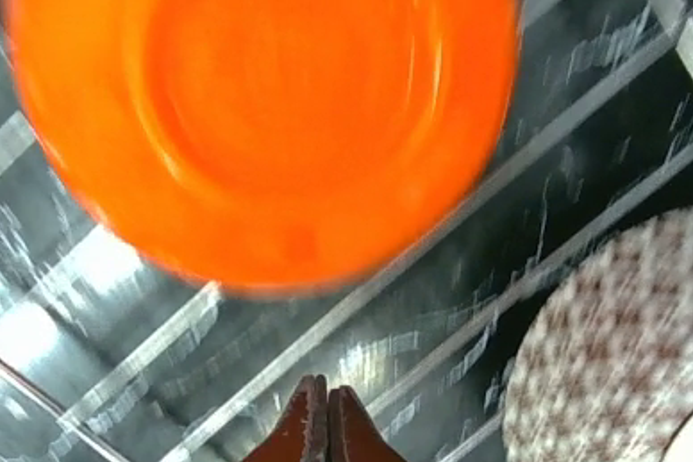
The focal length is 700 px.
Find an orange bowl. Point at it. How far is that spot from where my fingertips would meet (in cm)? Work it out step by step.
Where the fingertips would meet: pixel (327, 398), depth ≈ 14.9 cm
Orange bowl: pixel (267, 59), depth ≈ 11.3 cm
Forward = object depth - fingertip depth = 11.3 - 14.9 = -3.6 cm
Right of the fingertips ≈ -0.9 cm
Down from the fingertips ≈ -5.9 cm
Straight-line distance = sqrt(forward^2 + right^2 + down^2) = sqrt((-3.6)^2 + (-0.9)^2 + (-5.9)^2) = 7.0 cm
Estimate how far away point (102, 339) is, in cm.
21.3
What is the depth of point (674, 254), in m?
0.18
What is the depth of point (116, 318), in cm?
21.1
